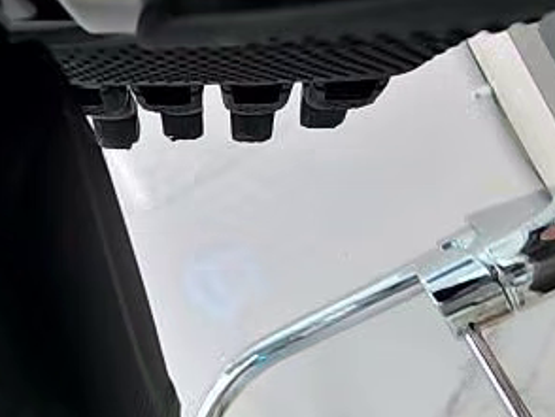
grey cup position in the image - not in frame
pixel of the faucet - (535, 261)
point (459, 366) observed depth - 46.4 centimetres
